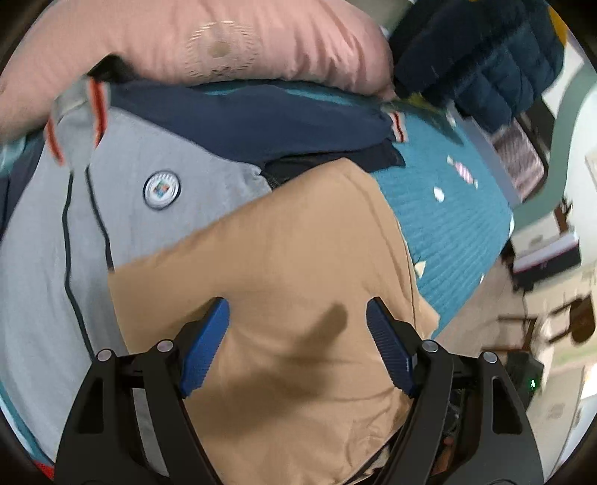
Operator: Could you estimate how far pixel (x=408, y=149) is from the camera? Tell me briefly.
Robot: 0.477 m, roughly.
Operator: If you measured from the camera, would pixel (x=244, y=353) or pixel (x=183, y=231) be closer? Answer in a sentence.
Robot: Pixel (x=244, y=353) is the nearer one.
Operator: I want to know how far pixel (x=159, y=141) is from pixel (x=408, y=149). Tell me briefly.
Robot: Somewhere around 0.514 m.
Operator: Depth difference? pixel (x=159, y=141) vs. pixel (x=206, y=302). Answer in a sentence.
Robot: It's 0.123 m farther away.
